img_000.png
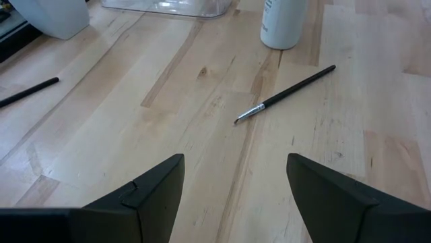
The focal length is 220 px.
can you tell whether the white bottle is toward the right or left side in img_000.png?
right
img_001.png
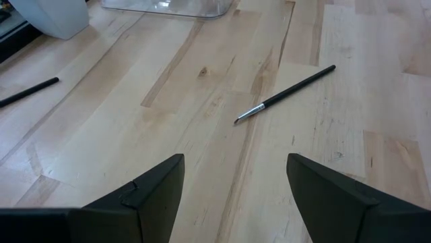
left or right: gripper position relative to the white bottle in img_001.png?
right
